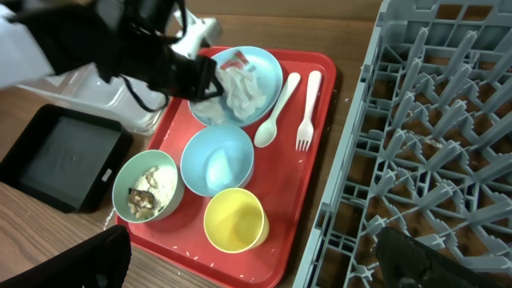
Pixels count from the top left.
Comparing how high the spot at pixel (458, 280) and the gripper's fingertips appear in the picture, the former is lower.
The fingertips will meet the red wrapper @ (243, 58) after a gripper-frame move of 2.2 cm left, 1.2 cm up and 44.8 cm forward.
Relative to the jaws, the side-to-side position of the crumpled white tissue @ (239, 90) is 2.7 cm left.
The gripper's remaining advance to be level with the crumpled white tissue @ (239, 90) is 38.4 cm.
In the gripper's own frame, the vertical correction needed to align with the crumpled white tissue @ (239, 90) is 3.5 cm down.
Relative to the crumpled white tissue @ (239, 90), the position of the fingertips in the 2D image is lower.
